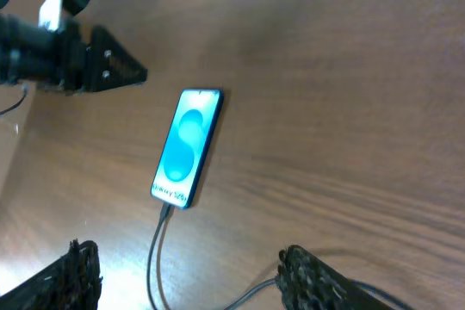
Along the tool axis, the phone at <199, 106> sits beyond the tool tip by 11.7 in.
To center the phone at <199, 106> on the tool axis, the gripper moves 0.2 in right and 1.1 in down.
